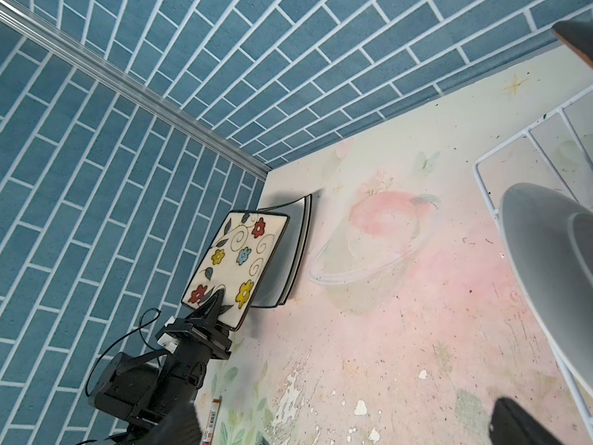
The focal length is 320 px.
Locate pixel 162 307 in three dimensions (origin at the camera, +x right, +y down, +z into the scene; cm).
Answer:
(-30.5, 18.8, 79.6)

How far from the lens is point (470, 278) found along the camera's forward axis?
1.160 ft

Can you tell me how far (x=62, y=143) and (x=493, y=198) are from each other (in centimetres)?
80.9

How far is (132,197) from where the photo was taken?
792 mm

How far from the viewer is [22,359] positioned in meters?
0.653

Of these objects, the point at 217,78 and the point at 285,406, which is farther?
the point at 217,78

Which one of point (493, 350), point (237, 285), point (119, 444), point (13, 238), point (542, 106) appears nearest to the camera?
point (493, 350)

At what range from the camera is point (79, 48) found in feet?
2.464

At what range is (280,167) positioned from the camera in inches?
35.08

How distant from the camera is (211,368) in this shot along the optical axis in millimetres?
758

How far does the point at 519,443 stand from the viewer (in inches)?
2.89

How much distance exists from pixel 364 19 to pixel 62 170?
25.48 inches

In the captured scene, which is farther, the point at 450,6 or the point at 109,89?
the point at 109,89

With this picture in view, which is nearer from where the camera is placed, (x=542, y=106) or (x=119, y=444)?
(x=542, y=106)

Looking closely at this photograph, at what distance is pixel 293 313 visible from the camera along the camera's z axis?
23.39 inches

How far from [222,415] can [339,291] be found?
354 millimetres

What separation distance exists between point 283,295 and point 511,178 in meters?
0.405

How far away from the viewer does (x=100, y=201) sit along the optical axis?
2.480ft

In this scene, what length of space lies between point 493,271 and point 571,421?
14.5cm

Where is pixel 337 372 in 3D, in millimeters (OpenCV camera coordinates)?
(63, 206, 459)

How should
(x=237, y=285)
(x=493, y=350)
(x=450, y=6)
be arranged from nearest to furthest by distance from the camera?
(x=493, y=350)
(x=450, y=6)
(x=237, y=285)

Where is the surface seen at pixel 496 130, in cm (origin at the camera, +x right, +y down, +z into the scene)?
(26.9, -11.4, 40.1)

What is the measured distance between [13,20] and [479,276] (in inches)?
36.32
